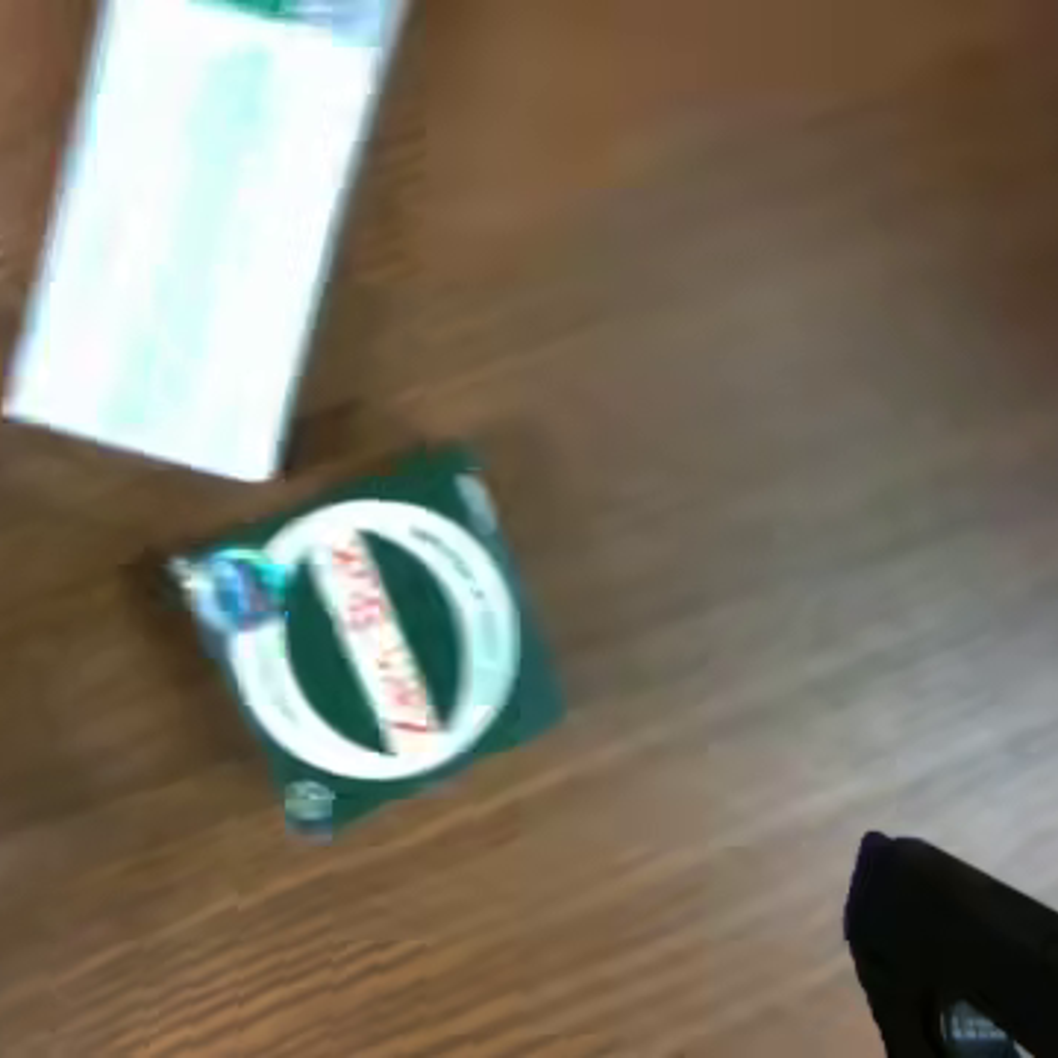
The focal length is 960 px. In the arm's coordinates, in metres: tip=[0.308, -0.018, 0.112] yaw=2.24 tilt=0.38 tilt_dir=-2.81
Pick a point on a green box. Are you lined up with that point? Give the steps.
Green box: pixel (357, 598)
Going straight down, the gripper lands at: (354, 664)
Offset right in the image ≈ 0.001 m
Offset up in the image ≈ 0.014 m
Image right, in the arm's axes = (cos(yaw), sin(yaw)) = (cos(2.24), sin(2.24)) = (-0.620, 0.784)
Image up, in the arm's axes = (-sin(yaw), cos(yaw)) = (-0.784, -0.620)
Move = offset right × image right + offset up × image up = 0.001 × (-0.620, 0.784) + 0.014 × (-0.784, -0.620) = (-0.012, -0.008) m
New position = tip + move = (0.308, -0.018) + (-0.012, -0.008) = (0.296, -0.026) m
Length of the move = √((-0.012)² + (-0.008)²) = 0.014 m
Lined up (within 0.02 m)? 0.014 < 0.02, so yes
